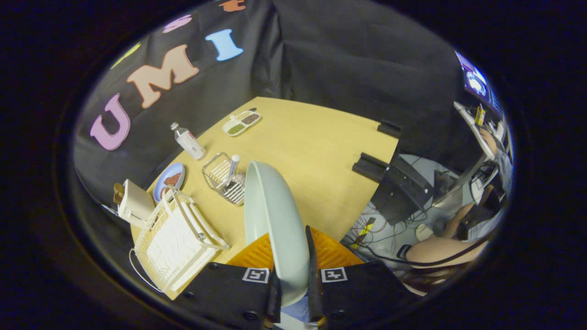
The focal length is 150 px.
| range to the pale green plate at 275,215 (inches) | 3.5 |
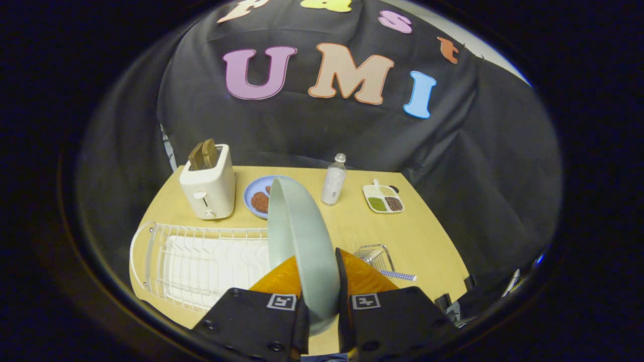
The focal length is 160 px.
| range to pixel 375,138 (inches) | 32.8 |
